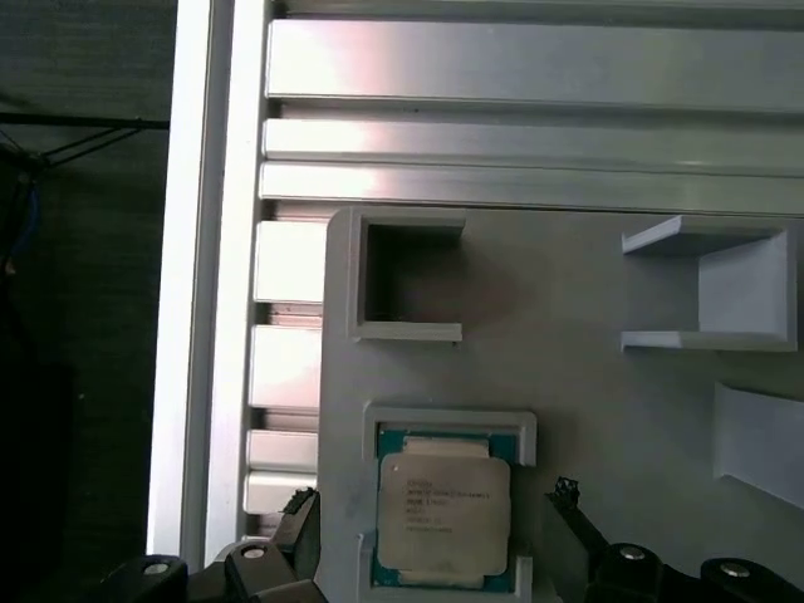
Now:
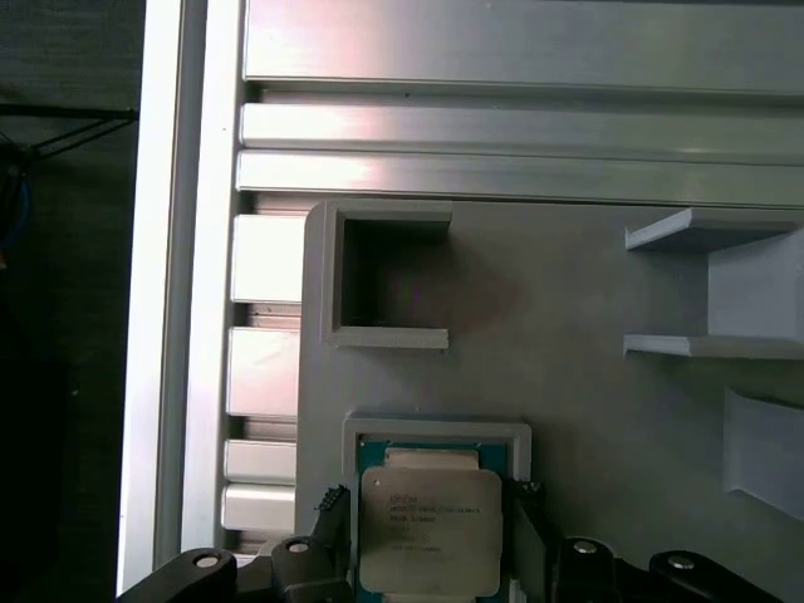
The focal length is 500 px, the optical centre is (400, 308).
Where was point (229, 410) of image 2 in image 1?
[251, 402]
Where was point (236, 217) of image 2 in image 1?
[259, 224]
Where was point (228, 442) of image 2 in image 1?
[250, 432]
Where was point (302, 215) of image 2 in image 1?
[323, 221]
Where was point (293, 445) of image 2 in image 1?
[312, 434]
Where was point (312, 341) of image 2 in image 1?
[335, 335]
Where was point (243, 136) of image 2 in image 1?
[265, 148]
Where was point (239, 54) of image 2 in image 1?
[262, 74]
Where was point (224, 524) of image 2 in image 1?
[246, 509]
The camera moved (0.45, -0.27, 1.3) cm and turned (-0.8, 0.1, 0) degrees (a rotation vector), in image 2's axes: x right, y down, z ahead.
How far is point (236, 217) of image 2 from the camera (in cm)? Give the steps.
Match in image 1: (259, 224)
Lens distortion: small
Corrected for the turn = (259, 224) rotated by (0.8, -0.1, 0) degrees = (258, 217)
Disparity in x = 258 − 236 = 22 px
Pixels from centre = 258 − 400 = -142 px
Depth = (focal length × move right − pixels from centre × move ahead) / disparity = (500 × 0.45 − (-142) × 1.3) / 22 = (225 − (-184.6)) / 22 = 409.6 / 22 = 18.6 cm
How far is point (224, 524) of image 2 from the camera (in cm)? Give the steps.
Match in image 1: (246, 509)
Lens distortion: small
Corrected for the turn = (246, 509) rotated by (0.8, -0.1, 0) degrees = (246, 501)
Disparity in y = 501 − 524 = -23 px
Pixels from centre = 501 − 308 = 193 px
Depth = (focal length × move down − pixels from centre × move ahead) / disparity = (500 × (-0.27) − 193 × 1.3) / (-23) = (-135 − 250.9) / (-23) = -385.9 / (-23) = 16.8 cm
